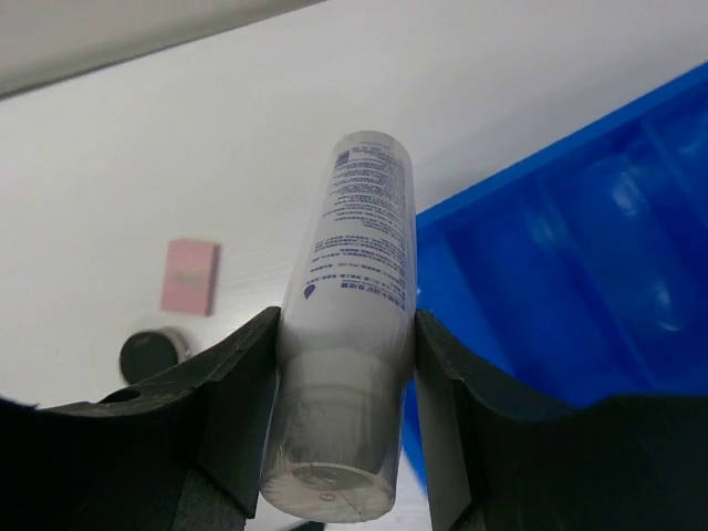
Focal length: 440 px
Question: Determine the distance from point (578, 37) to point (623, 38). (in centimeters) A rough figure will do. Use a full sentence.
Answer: distance from point (578, 37) to point (623, 38) is roughly 4 cm

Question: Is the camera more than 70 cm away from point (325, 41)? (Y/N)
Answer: N

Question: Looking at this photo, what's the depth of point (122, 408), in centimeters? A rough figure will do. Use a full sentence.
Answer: Looking through the camera, point (122, 408) is about 6 cm away.

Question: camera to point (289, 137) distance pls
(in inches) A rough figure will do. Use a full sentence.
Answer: The camera sees point (289, 137) at a depth of 17 in.

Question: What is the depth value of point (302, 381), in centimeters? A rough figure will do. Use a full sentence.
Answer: Looking through the camera, point (302, 381) is about 11 cm away.

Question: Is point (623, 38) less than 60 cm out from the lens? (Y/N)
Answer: Y

